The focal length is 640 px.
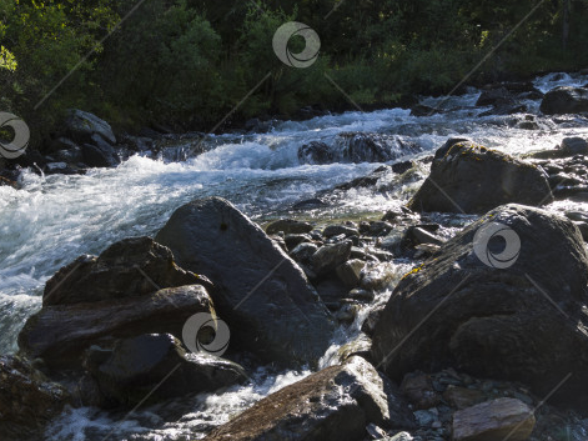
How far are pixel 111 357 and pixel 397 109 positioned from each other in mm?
17602

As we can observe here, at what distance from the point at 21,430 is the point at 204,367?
134cm

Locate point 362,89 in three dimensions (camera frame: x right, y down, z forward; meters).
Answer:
(2.41, -4.61, 22.97)

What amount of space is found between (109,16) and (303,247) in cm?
1160

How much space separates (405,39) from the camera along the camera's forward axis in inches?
1117

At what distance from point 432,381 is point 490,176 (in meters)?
4.69

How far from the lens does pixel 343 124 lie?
18.1m

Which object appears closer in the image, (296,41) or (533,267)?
(533,267)

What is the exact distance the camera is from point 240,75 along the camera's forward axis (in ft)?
64.5

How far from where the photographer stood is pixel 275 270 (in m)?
5.66

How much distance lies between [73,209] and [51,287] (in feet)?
14.3

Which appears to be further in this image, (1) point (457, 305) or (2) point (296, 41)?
(2) point (296, 41)

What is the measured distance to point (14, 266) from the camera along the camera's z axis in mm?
7866

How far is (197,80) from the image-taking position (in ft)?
59.9

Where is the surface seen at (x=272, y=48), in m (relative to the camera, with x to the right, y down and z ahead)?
(-0.66, -5.26, 19.93)

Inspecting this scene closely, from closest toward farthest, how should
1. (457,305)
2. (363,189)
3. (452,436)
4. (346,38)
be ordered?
(452,436)
(457,305)
(363,189)
(346,38)

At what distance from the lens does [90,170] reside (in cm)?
1273

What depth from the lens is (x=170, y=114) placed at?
18077 millimetres

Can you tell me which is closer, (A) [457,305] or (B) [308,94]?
(A) [457,305]

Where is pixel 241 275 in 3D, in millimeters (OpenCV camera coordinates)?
(-467, 489, 5642)

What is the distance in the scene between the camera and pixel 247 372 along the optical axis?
5.00 metres

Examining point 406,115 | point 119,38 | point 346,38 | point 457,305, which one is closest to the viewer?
point 457,305

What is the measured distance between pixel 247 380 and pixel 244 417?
1202 millimetres
